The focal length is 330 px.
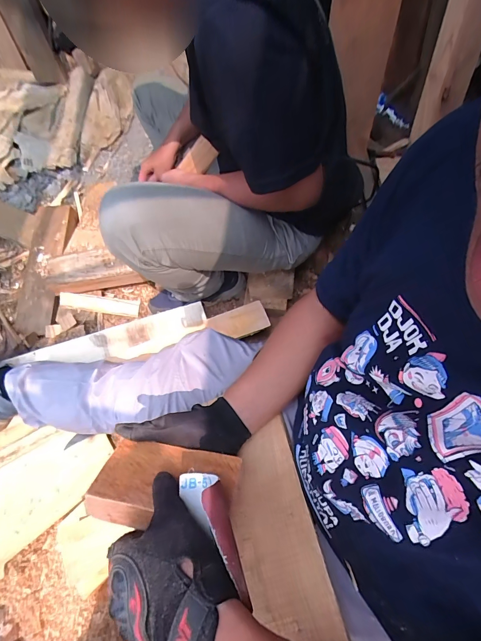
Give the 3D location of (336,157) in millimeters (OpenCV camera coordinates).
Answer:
(181, -307, 624)

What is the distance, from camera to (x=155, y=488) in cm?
35.4

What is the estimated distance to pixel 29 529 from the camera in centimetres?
70.3

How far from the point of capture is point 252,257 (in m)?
0.711

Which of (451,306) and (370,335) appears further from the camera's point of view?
(370,335)

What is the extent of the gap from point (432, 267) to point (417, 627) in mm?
335

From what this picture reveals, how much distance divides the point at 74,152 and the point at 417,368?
1506 millimetres

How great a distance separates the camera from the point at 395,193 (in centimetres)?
29.5

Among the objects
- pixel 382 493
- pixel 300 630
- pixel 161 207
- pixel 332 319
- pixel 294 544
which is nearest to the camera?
pixel 382 493

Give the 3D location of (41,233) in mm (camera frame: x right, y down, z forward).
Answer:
(-696, -304, 1158)

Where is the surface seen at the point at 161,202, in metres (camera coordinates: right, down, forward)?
(-0.134, -0.202, 0.566)

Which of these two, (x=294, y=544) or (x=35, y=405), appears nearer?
(x=294, y=544)

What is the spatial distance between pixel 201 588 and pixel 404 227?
33.8cm

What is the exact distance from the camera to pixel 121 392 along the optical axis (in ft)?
2.072

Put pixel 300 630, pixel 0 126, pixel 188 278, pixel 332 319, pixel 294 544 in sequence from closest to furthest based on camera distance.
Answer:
pixel 300 630
pixel 294 544
pixel 332 319
pixel 188 278
pixel 0 126

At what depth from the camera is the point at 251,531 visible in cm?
38.8

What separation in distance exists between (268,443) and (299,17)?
0.557m

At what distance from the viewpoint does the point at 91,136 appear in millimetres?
1354

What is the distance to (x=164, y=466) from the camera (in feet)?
1.320

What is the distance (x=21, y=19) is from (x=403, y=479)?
2.083 meters

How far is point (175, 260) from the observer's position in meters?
0.603

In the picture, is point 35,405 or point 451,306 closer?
point 451,306

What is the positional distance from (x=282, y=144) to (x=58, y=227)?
978 millimetres
